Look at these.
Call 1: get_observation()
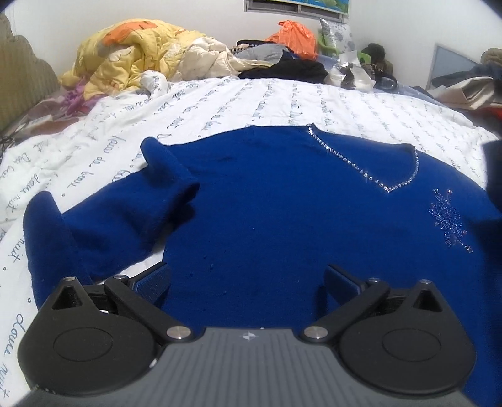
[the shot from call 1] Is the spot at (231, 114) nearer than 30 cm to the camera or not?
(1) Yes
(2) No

2

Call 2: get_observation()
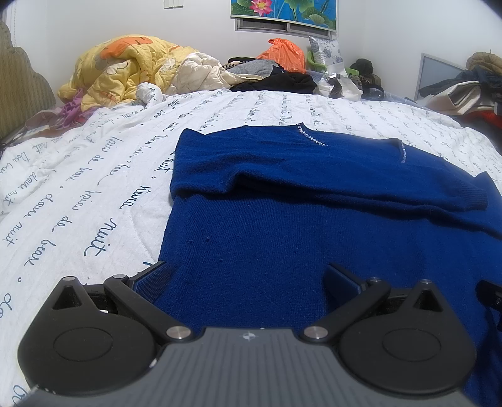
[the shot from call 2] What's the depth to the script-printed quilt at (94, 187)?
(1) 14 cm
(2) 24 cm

2

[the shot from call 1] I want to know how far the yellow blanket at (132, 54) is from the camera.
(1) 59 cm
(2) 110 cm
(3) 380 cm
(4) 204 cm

1

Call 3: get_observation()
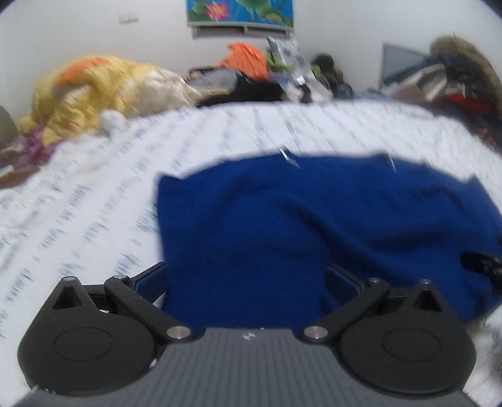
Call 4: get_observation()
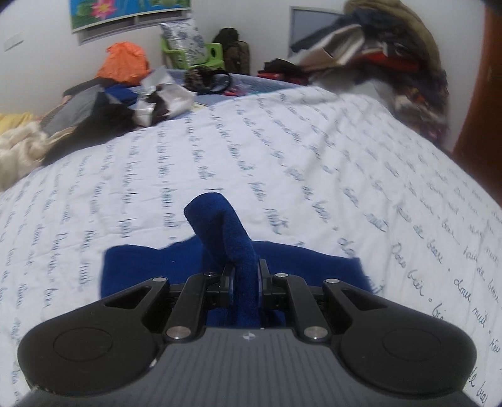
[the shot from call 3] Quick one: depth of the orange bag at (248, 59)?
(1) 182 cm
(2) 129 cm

2

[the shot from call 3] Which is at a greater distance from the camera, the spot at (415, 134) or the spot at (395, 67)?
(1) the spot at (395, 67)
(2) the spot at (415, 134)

1

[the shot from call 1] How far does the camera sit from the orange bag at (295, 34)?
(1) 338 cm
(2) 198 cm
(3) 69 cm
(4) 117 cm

4

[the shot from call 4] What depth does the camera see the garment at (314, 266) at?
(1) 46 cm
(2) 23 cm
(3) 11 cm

2

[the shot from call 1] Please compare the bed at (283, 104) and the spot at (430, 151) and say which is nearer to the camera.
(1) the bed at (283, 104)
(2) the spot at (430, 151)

2

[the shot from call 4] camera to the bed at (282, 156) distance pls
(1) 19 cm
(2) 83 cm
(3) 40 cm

3

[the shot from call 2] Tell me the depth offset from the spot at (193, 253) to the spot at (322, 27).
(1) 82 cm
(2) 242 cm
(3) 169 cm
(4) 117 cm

3

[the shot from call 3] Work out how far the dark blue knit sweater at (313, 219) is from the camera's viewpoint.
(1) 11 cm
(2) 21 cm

2

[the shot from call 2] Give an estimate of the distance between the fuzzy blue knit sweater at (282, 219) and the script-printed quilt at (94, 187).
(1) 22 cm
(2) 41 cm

1

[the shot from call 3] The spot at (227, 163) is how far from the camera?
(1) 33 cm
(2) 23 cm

1

